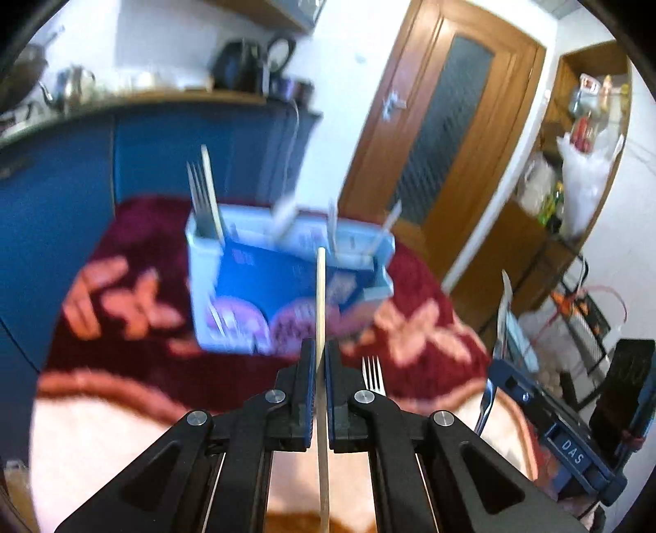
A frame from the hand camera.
> how far away is the metal fork at (373, 375) from the camera in this shot
244 mm from the camera.
> Say the depth of the box at (246, 287).
The camera is 179 mm from the box at (246, 287).
> Let me know the depth of the spot at (521, 217).
The depth is 919 mm.
